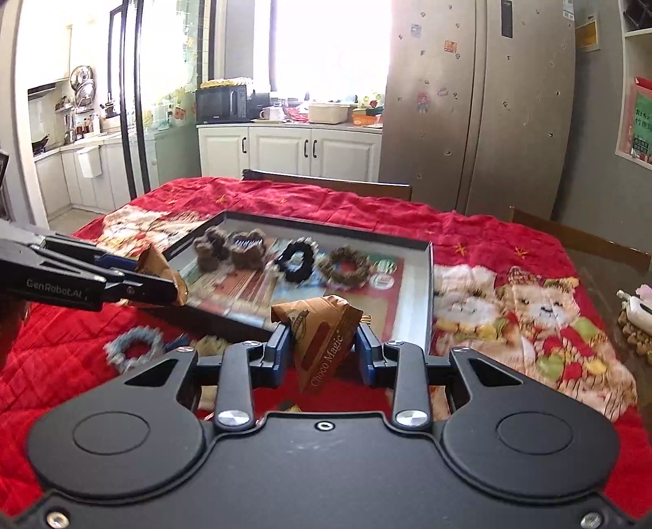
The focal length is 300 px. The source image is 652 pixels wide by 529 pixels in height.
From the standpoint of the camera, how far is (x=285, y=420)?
0.056m

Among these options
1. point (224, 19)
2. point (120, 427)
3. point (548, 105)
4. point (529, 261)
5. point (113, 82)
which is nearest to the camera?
point (120, 427)

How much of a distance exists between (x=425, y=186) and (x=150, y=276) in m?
1.357

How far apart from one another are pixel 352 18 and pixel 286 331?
236.9 centimetres

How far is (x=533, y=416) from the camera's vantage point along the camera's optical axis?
4.7 cm

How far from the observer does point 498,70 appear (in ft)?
3.213

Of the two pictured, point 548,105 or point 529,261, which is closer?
point 529,261

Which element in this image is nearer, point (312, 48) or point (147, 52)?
point (147, 52)

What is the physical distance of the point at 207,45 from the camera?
1875 millimetres

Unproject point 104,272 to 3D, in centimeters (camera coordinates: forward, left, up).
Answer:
(14.9, 13.4, -1.0)

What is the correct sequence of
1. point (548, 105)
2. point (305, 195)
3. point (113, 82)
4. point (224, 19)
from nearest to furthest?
1. point (305, 195)
2. point (548, 105)
3. point (224, 19)
4. point (113, 82)

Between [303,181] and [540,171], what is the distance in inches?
44.48

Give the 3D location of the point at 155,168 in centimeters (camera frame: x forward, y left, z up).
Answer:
(192.2, 123.9, 64.8)

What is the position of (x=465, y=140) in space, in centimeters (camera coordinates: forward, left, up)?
(119.0, -63.4, 52.4)

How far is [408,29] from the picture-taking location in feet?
3.347

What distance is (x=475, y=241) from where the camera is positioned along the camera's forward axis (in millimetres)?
481

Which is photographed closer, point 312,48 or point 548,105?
point 548,105

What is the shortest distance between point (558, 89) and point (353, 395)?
152.0 centimetres

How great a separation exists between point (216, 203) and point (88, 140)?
2936 millimetres

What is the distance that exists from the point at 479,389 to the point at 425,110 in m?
1.382

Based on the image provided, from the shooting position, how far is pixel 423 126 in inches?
48.39

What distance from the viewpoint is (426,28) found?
0.992 m

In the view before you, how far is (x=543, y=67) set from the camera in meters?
0.885
